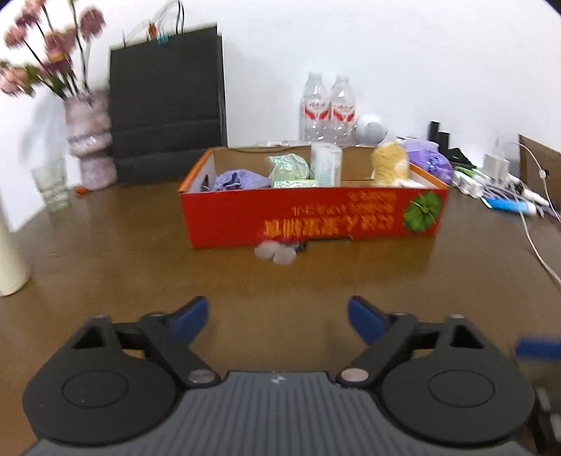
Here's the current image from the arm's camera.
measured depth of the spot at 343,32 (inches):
19.0
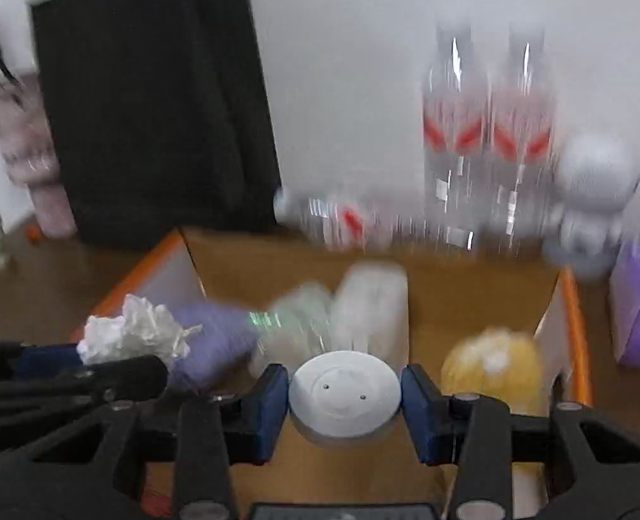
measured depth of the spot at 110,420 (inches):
3.2
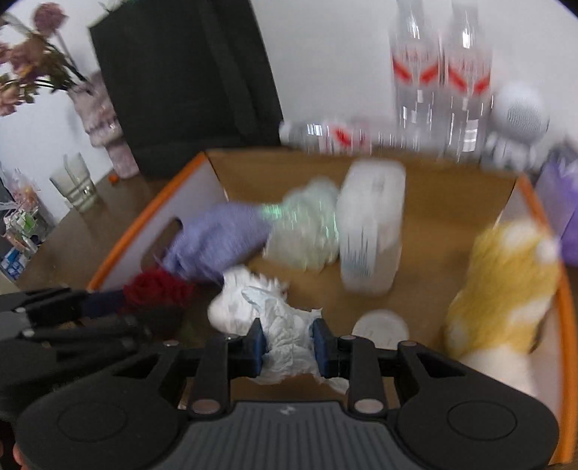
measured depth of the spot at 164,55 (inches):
10.9
